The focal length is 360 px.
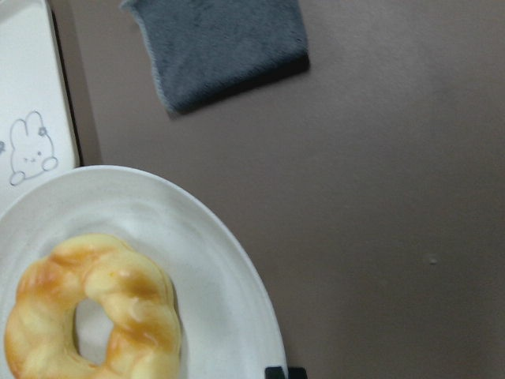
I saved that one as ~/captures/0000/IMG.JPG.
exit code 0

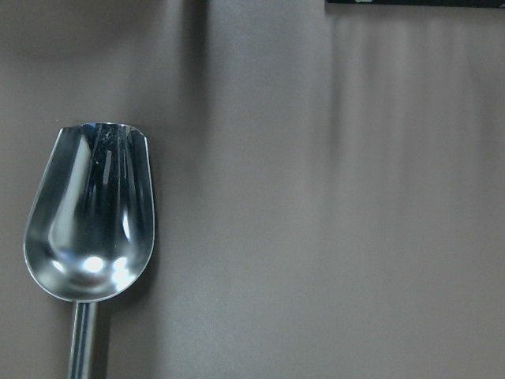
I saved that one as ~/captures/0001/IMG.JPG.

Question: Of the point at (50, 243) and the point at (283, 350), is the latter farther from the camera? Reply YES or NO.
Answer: YES

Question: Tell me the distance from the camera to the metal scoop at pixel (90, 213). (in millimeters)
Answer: 286 mm

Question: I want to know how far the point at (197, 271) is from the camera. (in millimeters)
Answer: 325 mm

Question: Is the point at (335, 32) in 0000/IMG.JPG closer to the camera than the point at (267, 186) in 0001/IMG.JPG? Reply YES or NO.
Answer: YES

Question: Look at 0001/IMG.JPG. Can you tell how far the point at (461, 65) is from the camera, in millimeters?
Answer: 347 mm

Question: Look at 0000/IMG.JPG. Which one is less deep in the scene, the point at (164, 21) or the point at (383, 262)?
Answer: the point at (383, 262)

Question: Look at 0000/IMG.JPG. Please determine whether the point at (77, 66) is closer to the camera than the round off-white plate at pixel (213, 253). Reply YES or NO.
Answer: NO

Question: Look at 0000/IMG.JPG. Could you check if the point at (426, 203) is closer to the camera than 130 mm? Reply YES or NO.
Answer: NO

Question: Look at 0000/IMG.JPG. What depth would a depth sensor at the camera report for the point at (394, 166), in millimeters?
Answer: 240 mm

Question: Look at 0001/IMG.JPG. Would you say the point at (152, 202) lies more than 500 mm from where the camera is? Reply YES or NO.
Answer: NO

